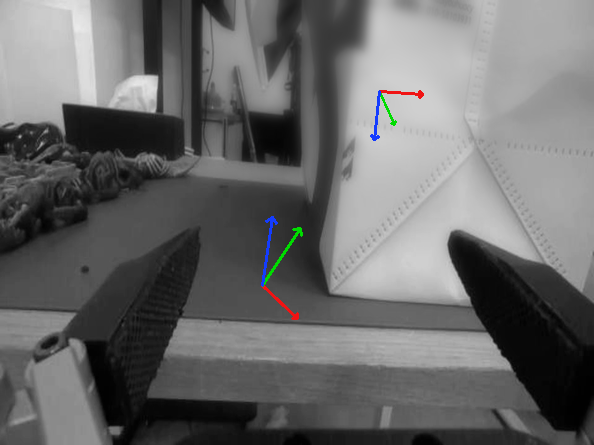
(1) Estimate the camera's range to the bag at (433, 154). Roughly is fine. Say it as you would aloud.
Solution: twenty-one centimetres
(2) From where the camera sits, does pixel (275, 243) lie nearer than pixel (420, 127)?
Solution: no
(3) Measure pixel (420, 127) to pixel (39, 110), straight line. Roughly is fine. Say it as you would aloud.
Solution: eighty-nine centimetres
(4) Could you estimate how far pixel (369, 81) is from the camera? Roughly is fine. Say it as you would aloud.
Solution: twenty centimetres
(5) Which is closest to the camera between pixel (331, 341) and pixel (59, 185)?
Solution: pixel (331, 341)
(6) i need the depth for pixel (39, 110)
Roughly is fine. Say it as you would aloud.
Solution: seventy-two centimetres
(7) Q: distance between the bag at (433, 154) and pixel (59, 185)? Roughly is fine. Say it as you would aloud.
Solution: thirty-five centimetres
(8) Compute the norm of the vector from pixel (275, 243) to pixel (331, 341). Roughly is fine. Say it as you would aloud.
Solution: fourteen centimetres
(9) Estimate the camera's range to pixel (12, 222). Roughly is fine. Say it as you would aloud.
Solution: twenty-three centimetres
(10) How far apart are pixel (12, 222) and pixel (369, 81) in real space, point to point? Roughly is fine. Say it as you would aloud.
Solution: twenty-eight centimetres
